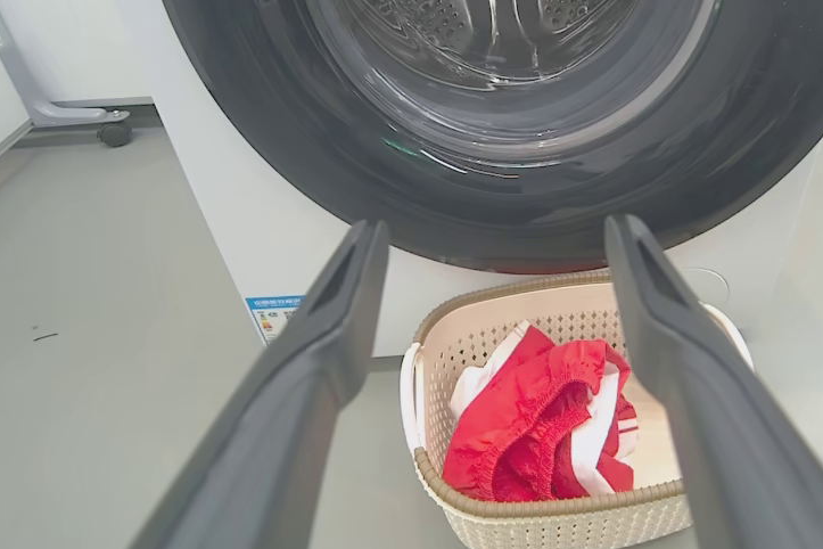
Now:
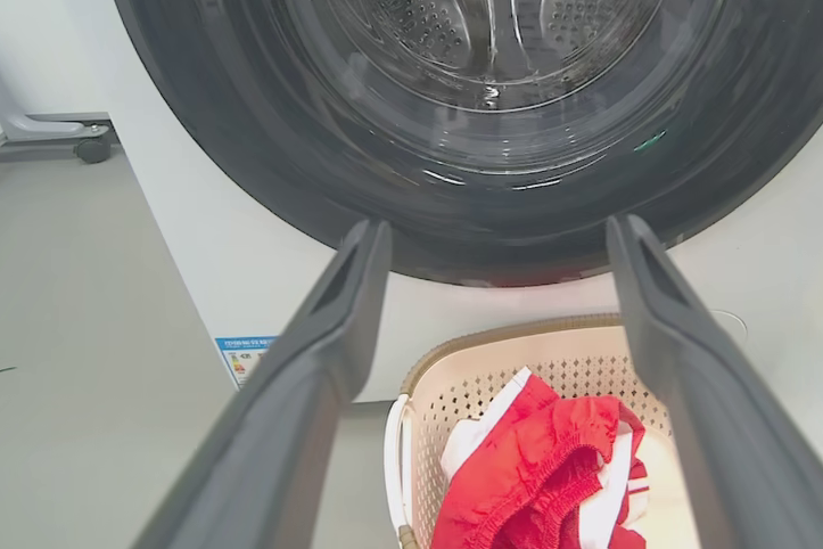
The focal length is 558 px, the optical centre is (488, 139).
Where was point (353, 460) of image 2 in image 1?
[371, 408]
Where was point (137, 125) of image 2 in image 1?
[175, 108]
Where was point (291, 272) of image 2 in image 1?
[313, 238]
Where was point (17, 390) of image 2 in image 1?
[61, 353]
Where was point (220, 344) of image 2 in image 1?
[249, 304]
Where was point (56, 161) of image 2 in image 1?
[81, 145]
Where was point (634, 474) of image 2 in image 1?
[623, 413]
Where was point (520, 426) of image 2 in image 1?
[520, 370]
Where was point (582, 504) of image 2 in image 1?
[573, 431]
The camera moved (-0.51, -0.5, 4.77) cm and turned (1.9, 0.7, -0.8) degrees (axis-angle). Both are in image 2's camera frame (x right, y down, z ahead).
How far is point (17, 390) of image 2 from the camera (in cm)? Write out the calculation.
In image 1: (61, 353)
Lens distortion: too large to triangulate
Depth: about 62.3 cm
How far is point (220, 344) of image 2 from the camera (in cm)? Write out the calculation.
In image 1: (249, 304)
Lens distortion: small
Without the rotation = (249, 304) rotated by (-1.9, -0.7, 0.8) degrees = (236, 322)
Disparity in y = 322 - 344 = -22 px
Pixels from centre = 322 - 139 = 183 px
Depth = (focal length * move down - pixels from centre * move ahead) / disparity = (558 * (-0.5) - 183 * 4.77) / (-22) = (-279 - 872.91) / (-22) = -1151.91 / (-22) = 52.4 cm
